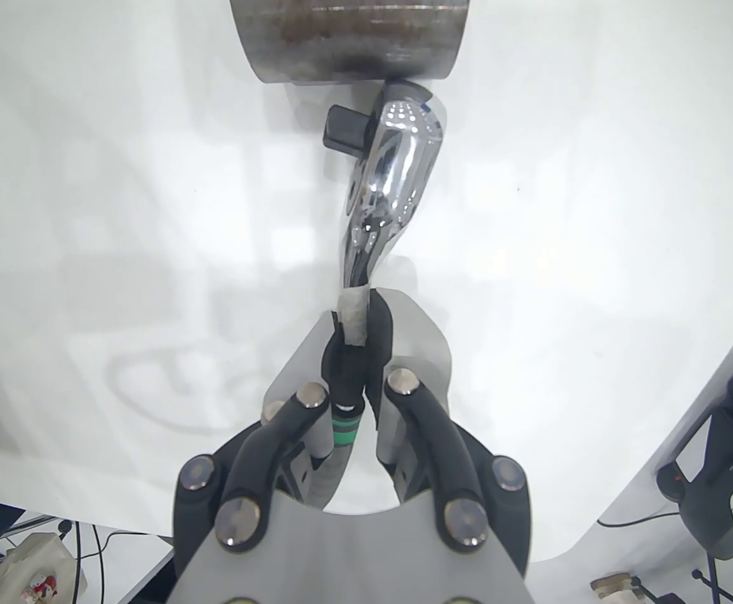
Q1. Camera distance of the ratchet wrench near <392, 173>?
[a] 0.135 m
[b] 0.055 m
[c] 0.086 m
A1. c

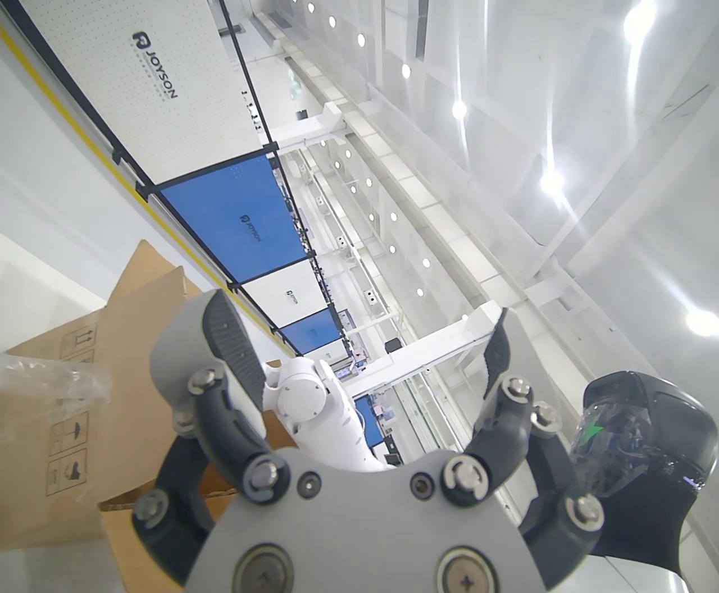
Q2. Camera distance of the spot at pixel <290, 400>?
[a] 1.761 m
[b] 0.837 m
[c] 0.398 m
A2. c

